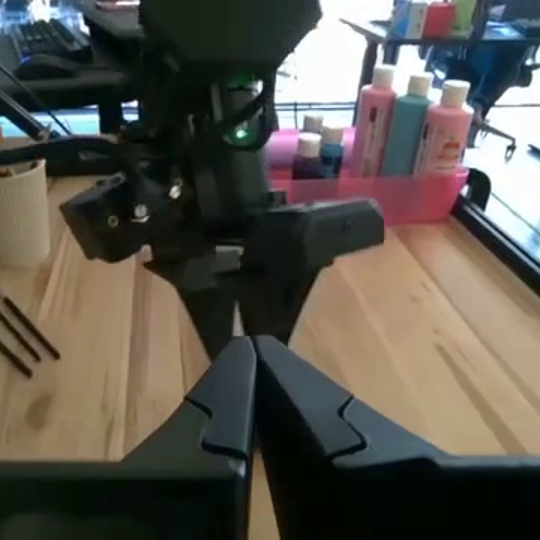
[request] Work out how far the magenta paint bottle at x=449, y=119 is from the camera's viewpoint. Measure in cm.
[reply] about 53.8 centimeters
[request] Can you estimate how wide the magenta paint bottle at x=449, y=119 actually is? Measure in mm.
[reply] about 47 millimeters
